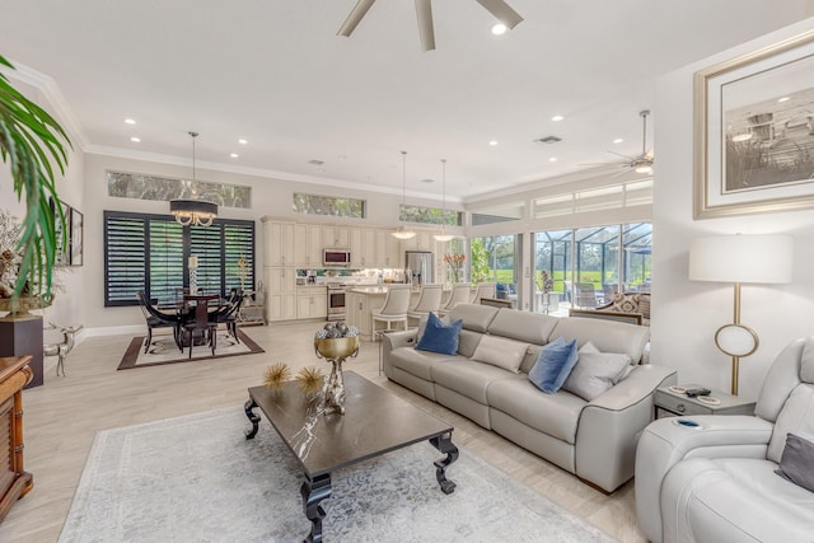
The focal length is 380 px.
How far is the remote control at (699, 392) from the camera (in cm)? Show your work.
Edge pixels: (685, 393), (711, 391)
True size across the view ≈ 16.1 cm
Apparent size = √((711 - 685)² + (393 - 391)²) = 26 px
Distance from the camera = focal length × true size / apparent size = 380 × 16.1 / 26 = 235.3 cm
